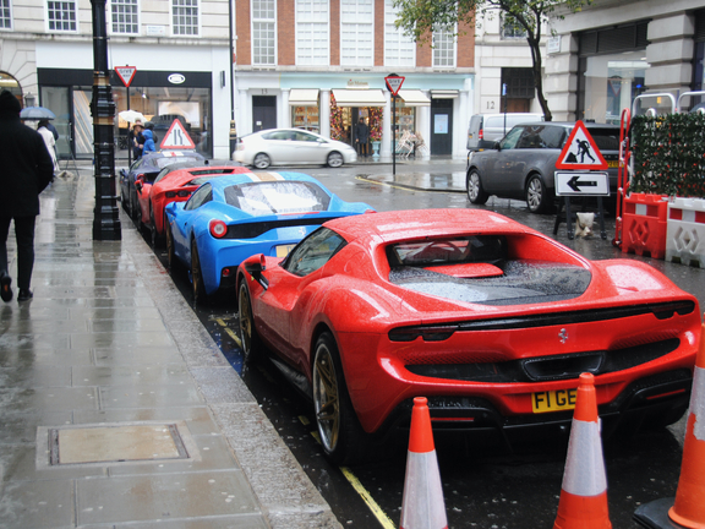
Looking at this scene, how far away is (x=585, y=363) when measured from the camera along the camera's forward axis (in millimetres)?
3935

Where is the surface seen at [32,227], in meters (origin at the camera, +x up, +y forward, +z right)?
(0.36, 8.19, -3.06)

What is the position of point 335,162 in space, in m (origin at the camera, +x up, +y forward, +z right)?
(3.95, 33.00, -0.64)

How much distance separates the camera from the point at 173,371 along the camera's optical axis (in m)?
5.83

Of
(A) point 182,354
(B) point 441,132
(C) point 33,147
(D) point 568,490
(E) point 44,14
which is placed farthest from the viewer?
(B) point 441,132

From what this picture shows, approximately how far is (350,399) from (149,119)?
37.7m

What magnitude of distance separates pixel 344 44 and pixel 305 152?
45.6ft

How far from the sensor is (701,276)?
9.73 m

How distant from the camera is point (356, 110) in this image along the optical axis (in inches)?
1757

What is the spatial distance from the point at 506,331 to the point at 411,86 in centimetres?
4215

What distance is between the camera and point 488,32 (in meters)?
45.1

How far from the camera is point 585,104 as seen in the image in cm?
2514

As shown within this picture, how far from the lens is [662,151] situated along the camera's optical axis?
36.8 feet

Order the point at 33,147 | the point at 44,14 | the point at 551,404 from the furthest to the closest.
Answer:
the point at 44,14, the point at 33,147, the point at 551,404

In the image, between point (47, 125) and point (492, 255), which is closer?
point (492, 255)

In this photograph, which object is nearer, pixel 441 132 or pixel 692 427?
pixel 692 427

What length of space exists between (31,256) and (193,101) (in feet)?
111

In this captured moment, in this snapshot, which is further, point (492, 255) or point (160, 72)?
point (160, 72)

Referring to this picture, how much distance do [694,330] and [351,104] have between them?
3990 centimetres

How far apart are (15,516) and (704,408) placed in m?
2.78

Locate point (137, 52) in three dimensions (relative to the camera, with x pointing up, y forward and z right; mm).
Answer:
(9779, 39387, -9891)

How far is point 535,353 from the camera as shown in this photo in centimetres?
384

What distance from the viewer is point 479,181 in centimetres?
1805
